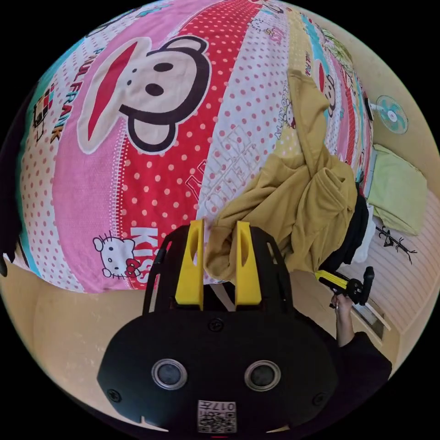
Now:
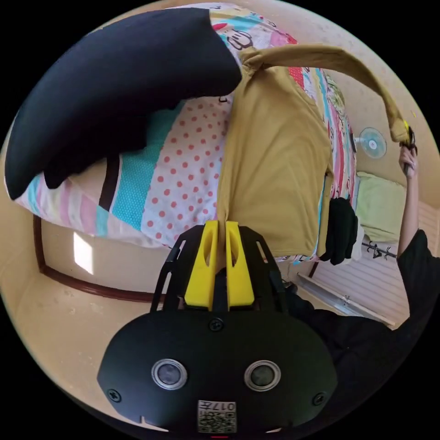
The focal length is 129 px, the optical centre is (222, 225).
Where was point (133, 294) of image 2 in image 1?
hidden
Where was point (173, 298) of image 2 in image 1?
on the gripper
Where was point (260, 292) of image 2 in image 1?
on the gripper
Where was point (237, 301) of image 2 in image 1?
on the gripper
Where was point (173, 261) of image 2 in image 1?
on the gripper
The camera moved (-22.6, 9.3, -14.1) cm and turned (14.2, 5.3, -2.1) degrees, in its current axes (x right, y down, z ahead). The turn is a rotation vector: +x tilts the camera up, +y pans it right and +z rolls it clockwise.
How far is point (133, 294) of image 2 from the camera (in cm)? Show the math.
Same point in image 1: hidden, so can't triangulate
Estimated depth ≈ 73.1 cm
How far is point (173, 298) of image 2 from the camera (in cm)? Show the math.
Same point in image 1: it moves with the camera, so can't triangulate
Estimated depth ≈ 6.1 cm
